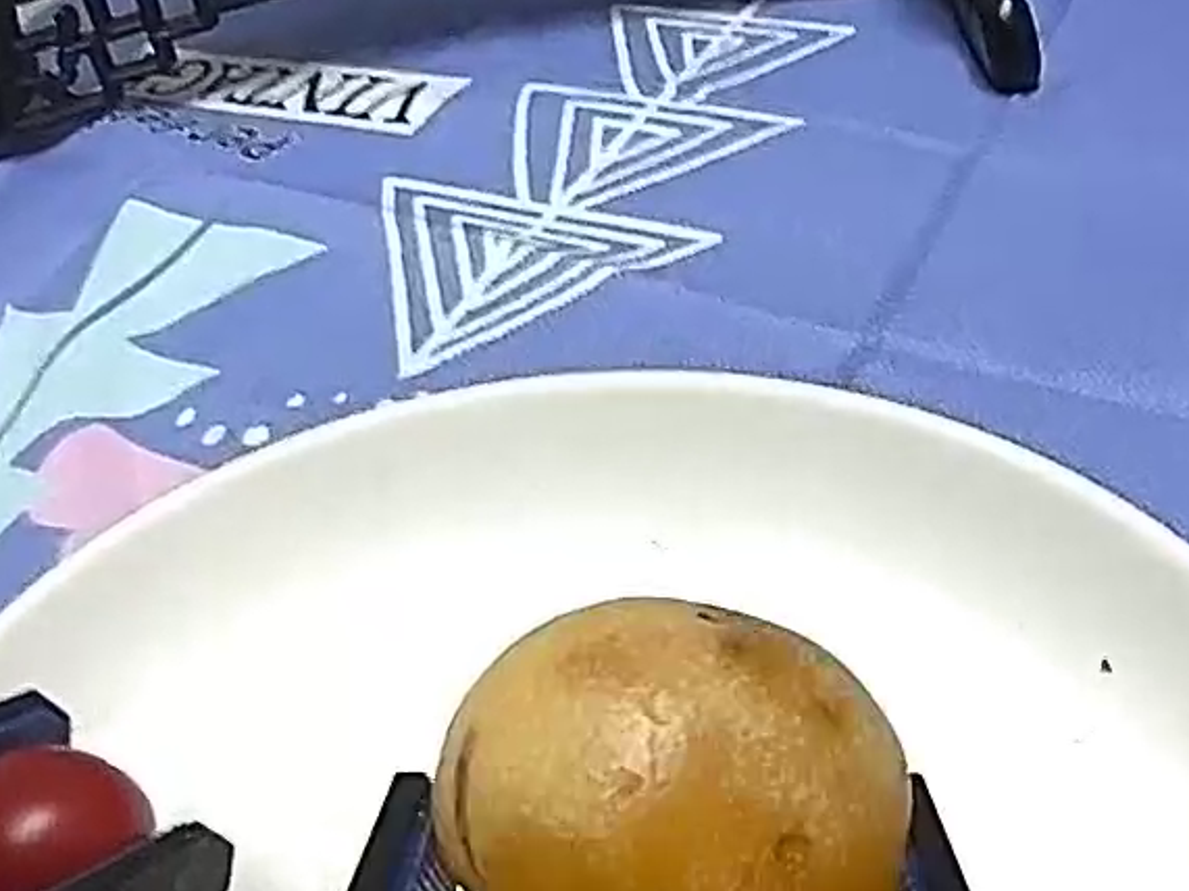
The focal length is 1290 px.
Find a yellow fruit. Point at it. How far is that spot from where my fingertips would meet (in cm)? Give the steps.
Where the fingertips would meet: at (673, 838), depth ≈ 12.9 cm
Yellow fruit: at (673, 785), depth ≈ 9.5 cm
Forward = object depth - fingertip depth = 9.5 - 12.9 = -3.4 cm
Right of the fingertips ≈ 0.0 cm
Down from the fingertips ≈ -1.4 cm
Straight-line distance = sqrt(forward^2 + right^2 + down^2) = sqrt((-3.4)^2 + 0.0^2 + (-1.4)^2) = 3.7 cm
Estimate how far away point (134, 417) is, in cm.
30.1
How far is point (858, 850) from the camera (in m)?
0.098
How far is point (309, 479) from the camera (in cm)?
22.6
